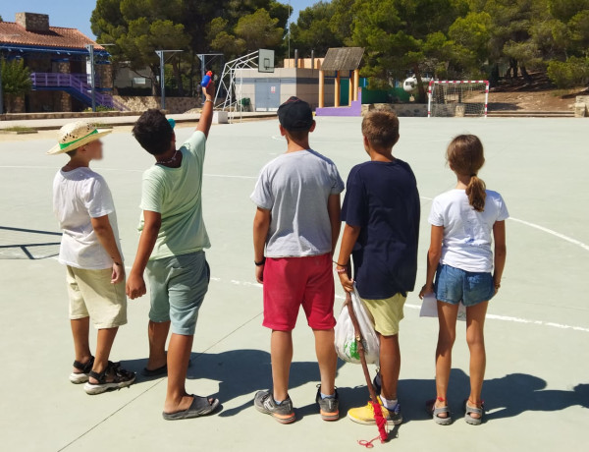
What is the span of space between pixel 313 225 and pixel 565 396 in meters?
1.81

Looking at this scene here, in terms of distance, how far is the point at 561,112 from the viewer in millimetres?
37656

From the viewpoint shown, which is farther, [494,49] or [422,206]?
[494,49]

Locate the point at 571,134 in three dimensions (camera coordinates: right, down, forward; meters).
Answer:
(9.64, -3.19, 22.30)

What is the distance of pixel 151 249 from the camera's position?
334 cm

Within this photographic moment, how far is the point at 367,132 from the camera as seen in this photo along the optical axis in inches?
127

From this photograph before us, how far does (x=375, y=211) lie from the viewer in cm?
317

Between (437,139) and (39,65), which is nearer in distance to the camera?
(437,139)

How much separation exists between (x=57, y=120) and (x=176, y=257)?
36.6 meters

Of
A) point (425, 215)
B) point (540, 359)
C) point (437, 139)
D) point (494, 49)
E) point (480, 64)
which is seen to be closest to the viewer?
point (540, 359)

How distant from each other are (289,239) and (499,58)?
51.7 metres

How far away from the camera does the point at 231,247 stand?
7.16 m

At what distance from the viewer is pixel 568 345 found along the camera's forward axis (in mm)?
4398

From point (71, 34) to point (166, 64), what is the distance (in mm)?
9454

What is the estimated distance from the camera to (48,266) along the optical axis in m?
6.32

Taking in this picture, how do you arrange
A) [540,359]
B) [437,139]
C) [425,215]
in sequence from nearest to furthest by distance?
[540,359]
[425,215]
[437,139]

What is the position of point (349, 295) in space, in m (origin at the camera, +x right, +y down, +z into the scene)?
(0.28, 0.36, 3.29)

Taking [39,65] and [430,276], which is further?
[39,65]

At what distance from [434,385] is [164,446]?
5.33ft

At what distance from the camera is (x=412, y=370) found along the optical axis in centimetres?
402

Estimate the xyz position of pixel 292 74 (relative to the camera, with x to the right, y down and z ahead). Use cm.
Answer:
(-19, -1147, 4847)

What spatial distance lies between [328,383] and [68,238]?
168 cm

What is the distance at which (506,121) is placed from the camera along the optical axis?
3088 centimetres
